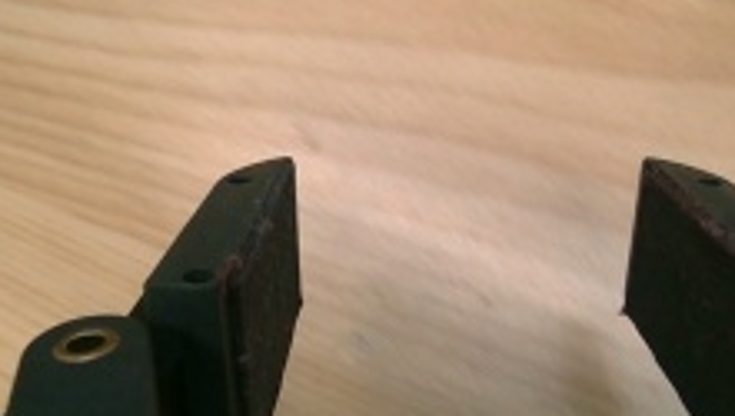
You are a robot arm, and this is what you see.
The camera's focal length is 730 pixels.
The real-world distance between the point at 587,231 and the point at 706,371 is approximately 6 centimetres.
From the viewpoint of this photo, the point at 587,231 is 14 centimetres away.
The distance from the camera to the point at 596,128 exceeds that to the point at 706,371 by 7 centimetres.
Looking at the point at 533,391 and the point at 194,244, what sits nearer the lens is the point at 194,244.
The camera is separated from the point at 211,168 by 15 centimetres.
Looking through the camera, the point at 490,104 is about 15 centimetres away.
The straight-line distance between the point at 194,244 and the point at 490,104 is 9 centimetres.
